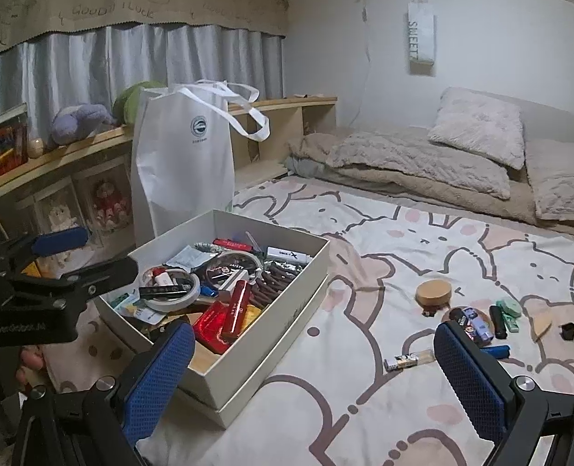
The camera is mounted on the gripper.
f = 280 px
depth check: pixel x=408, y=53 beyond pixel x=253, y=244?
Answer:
yes
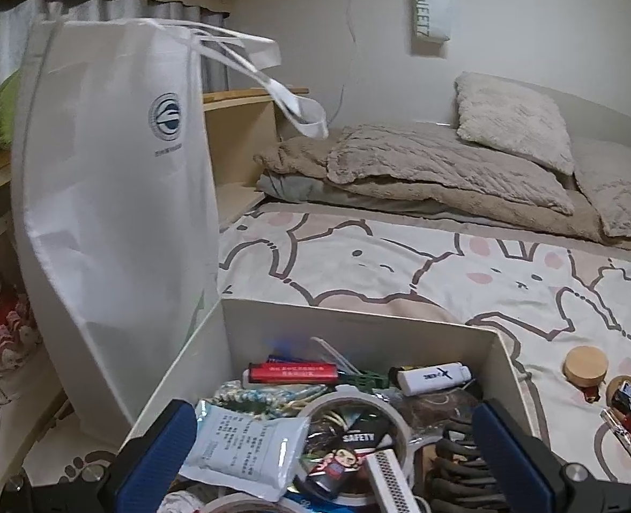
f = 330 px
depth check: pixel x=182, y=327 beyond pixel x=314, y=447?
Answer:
yes
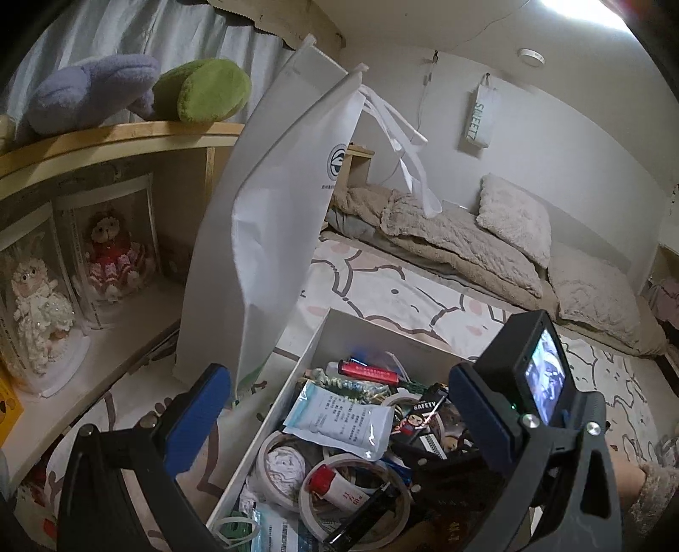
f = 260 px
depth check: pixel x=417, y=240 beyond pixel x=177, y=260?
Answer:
yes
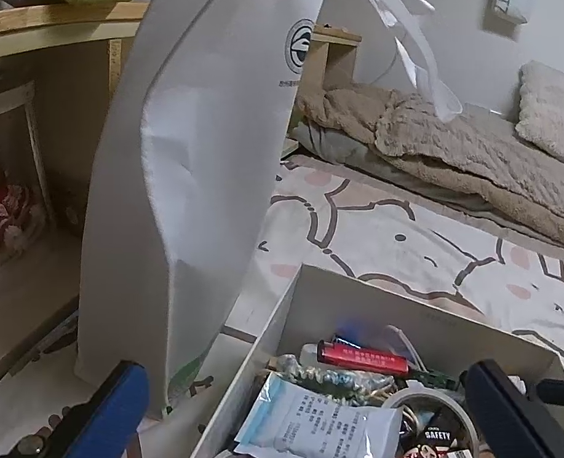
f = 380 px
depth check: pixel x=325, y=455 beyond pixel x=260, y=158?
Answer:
no
